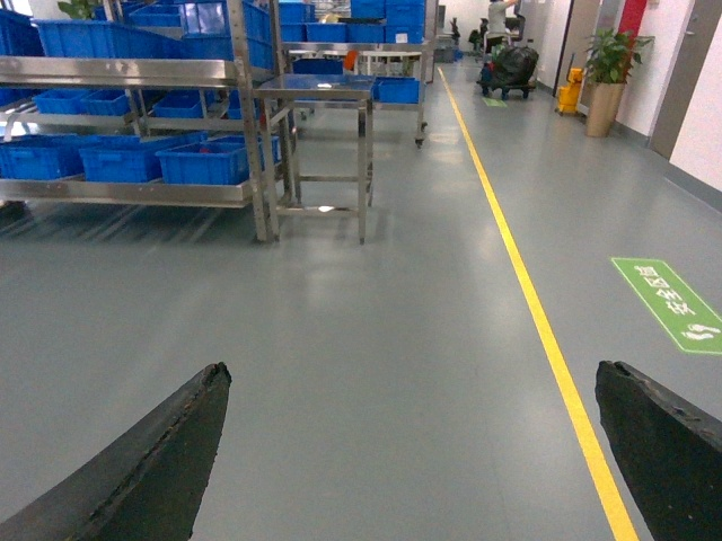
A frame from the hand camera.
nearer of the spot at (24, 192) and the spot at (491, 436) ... The spot at (491, 436).
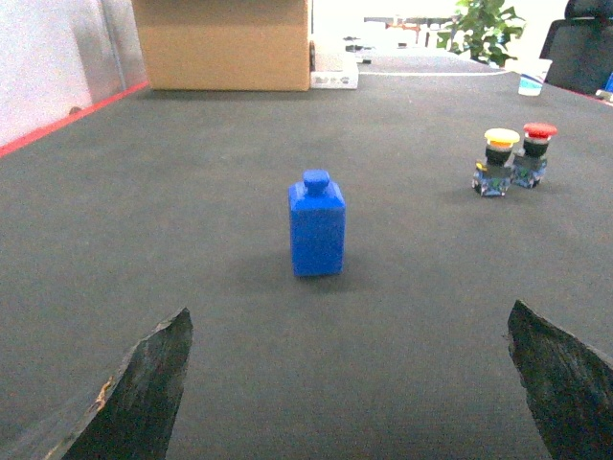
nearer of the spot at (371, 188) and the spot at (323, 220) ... The spot at (323, 220).
